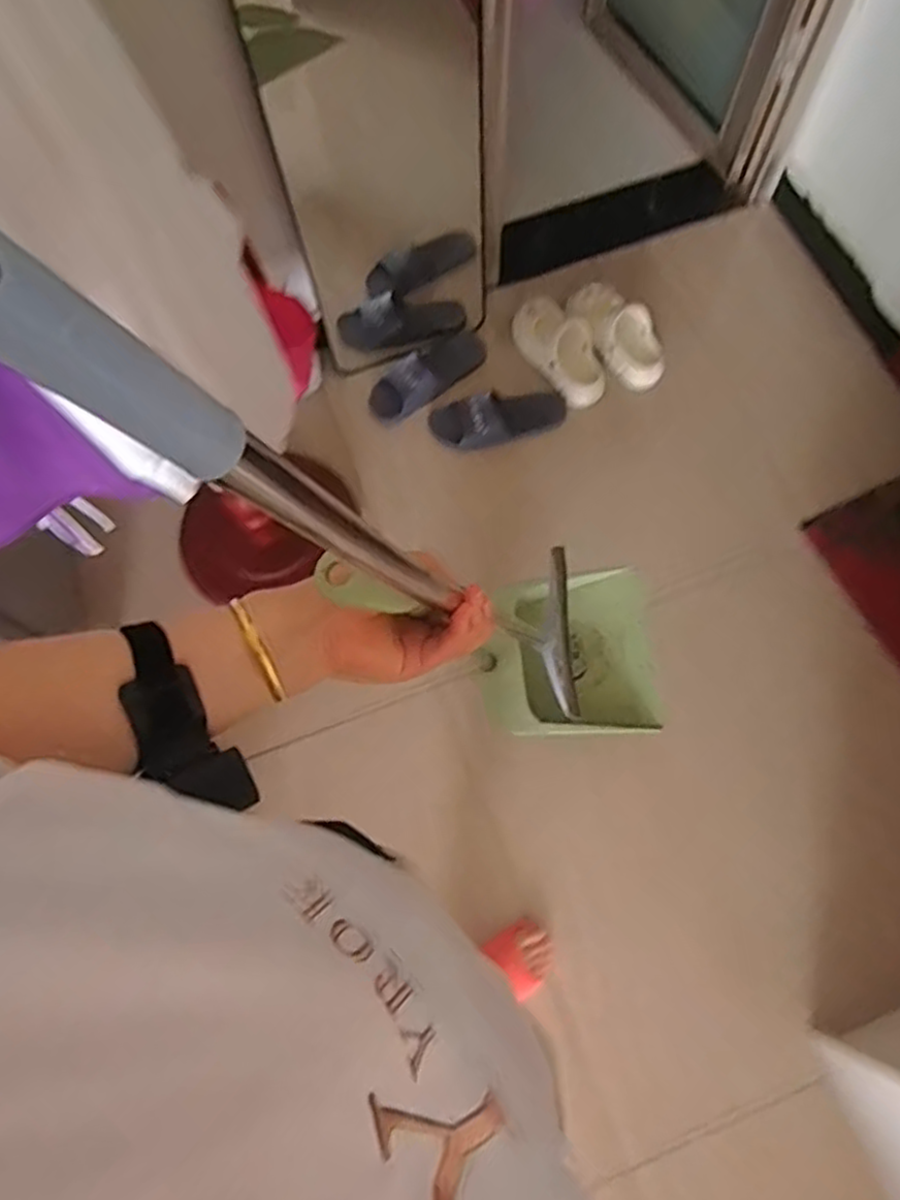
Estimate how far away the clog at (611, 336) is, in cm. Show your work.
Endpoints: (585, 285), (656, 385)
True span ~ 24.2 cm
Apparent span = sqrt((656 - 585)**2 + (385 - 285)**2) = 123 px
Focal length ~ 750 px
Depth = focal length * true span / apparent span = 750 * 24.2 / 123 = 147.6 cm
